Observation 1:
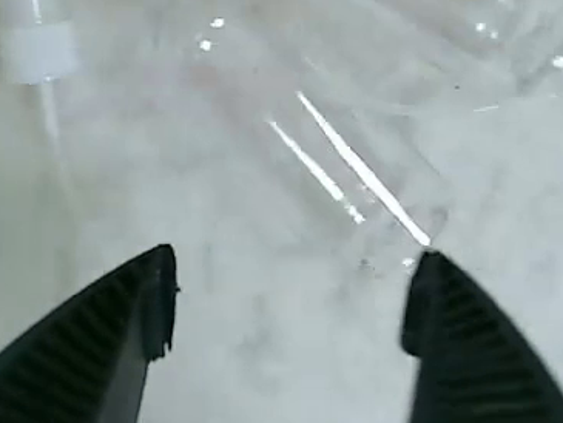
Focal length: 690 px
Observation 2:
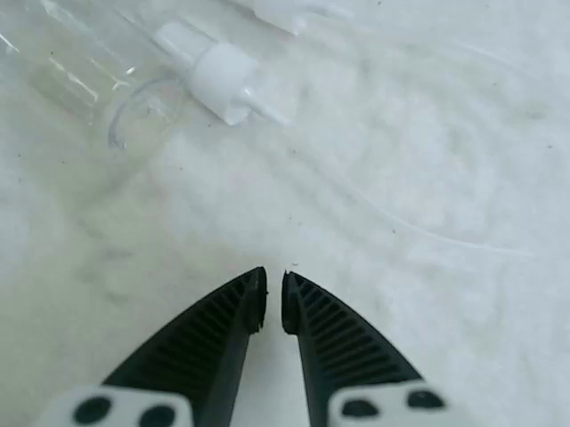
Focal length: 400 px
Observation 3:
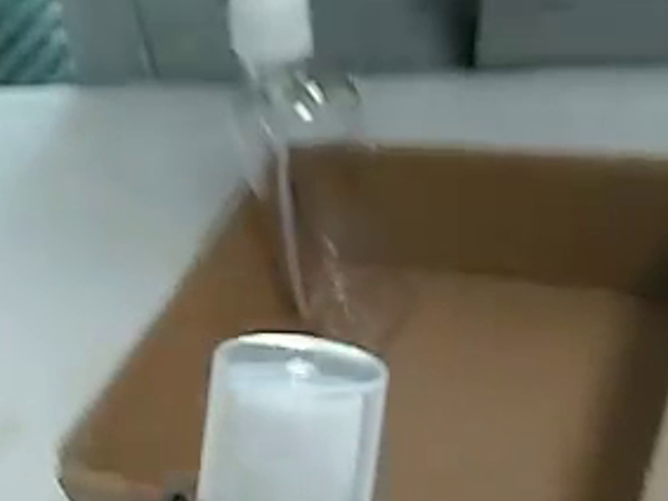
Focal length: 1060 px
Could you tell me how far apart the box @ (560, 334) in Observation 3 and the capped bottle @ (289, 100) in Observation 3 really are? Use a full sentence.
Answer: The distance from the box @ (560, 334) in Observation 3 to the capped bottle @ (289, 100) in Observation 3 is 120 mm.
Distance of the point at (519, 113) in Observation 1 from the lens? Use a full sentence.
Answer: Looking through the camera, the point at (519, 113) in Observation 1 is about 222 mm away.
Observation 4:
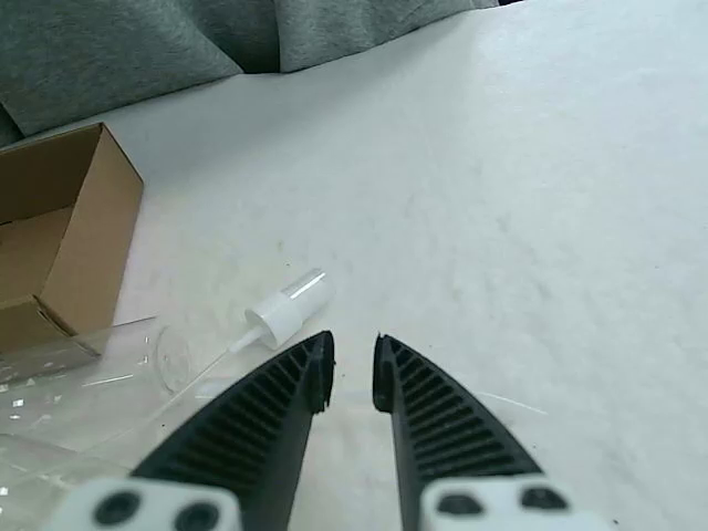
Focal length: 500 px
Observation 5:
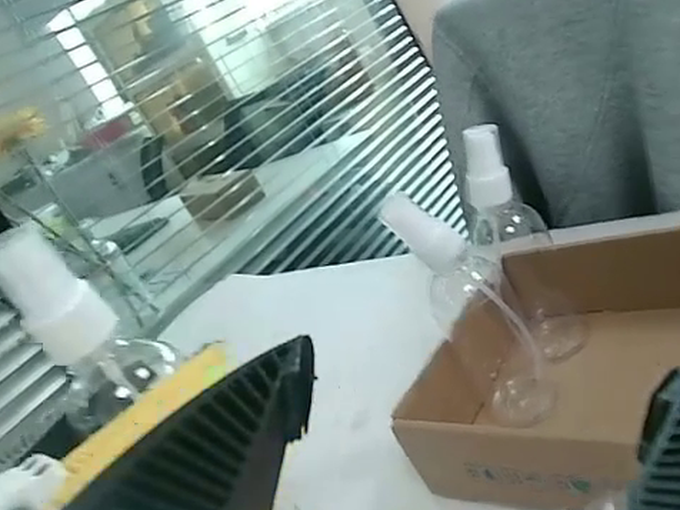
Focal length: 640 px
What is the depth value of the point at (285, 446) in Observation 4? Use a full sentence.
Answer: The camera sees the point at (285, 446) in Observation 4 at a depth of 98 mm.
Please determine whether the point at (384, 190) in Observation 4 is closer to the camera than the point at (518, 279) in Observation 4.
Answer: No
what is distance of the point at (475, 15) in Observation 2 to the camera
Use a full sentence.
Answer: From where the picture was taken, the point at (475, 15) in Observation 2 is about 155 mm away.
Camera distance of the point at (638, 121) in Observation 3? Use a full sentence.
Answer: The camera depth at the point at (638, 121) in Observation 3 is 427 mm.
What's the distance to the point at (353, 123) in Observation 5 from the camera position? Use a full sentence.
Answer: The camera sees the point at (353, 123) in Observation 5 at a depth of 1085 mm.
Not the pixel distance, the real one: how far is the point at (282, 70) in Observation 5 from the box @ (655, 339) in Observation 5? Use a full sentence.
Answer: The distance separating the point at (282, 70) in Observation 5 and the box @ (655, 339) in Observation 5 is roughly 774 mm.
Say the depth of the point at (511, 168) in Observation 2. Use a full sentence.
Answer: The distance from the camera to the point at (511, 168) in Observation 2 is 145 mm.
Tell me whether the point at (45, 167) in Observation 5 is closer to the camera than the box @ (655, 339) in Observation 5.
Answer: No
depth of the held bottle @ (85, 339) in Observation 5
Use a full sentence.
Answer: The depth of the held bottle @ (85, 339) in Observation 5 is 195 mm.
